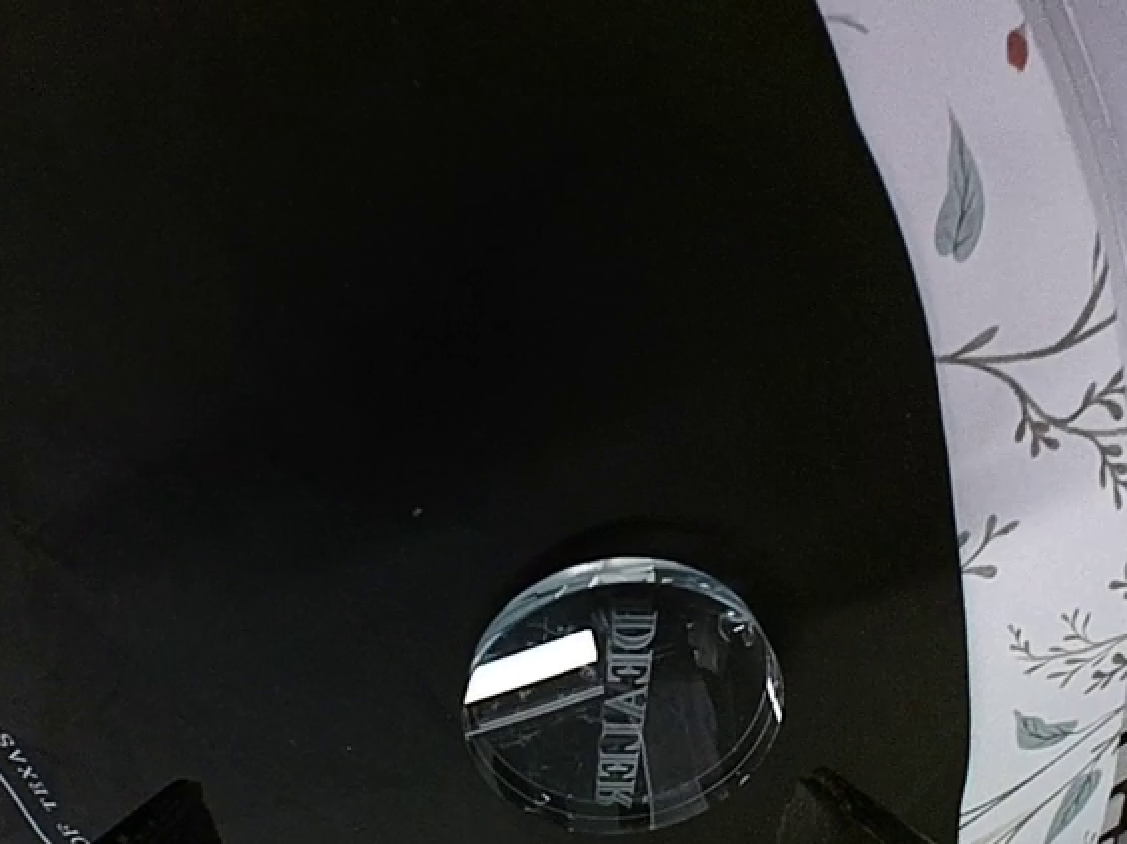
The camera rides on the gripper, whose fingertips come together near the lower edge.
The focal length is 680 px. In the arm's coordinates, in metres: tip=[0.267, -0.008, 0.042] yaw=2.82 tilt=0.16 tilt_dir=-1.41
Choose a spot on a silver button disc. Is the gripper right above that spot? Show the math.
Silver button disc: at (625, 693)
Going straight down, the gripper lands at: (512, 700)
Gap right in the image ≈ 0.022 m
Gap up in the image ≈ 0.002 m
Image right, in the arm's axes = (cos(yaw), sin(yaw)) = (cos(2.82), sin(2.82)) = (-0.949, 0.316)
Image up, in the arm's axes = (-sin(yaw), cos(yaw)) = (-0.316, -0.949)
Move = gap right · image right + gap up · image up = 0.022 · (-0.949, 0.316) + 0.002 · (-0.316, -0.949) = (-0.022, 0.005) m
New position = tip + move = (0.267, -0.008) + (-0.022, 0.005) = (0.245, -0.003) m
Distance to move = √((-0.022)² + 0.005²) = 0.023 m
Lined up (within 0.02 m)? 0.023 ≥ 0.02, so no
